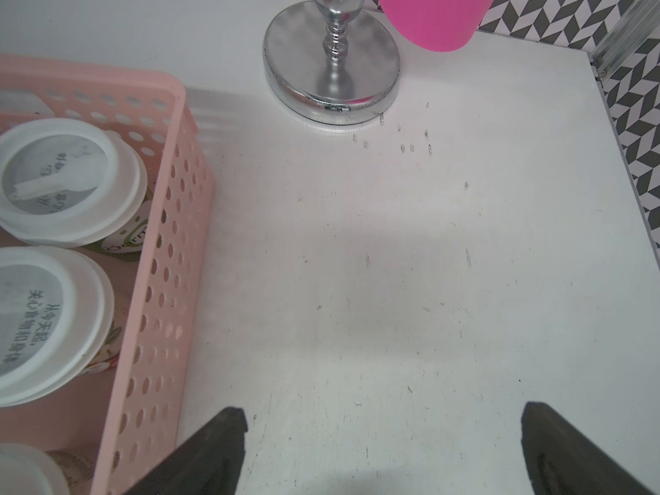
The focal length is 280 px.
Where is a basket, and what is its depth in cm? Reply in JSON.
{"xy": [133, 103], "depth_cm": 18.6}
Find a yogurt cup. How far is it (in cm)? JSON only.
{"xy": [29, 331], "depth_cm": 14.2}
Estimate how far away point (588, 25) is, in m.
0.419
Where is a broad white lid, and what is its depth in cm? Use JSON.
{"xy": [71, 217], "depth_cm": 15.2}
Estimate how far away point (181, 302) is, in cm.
18.8
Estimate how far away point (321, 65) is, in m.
0.298
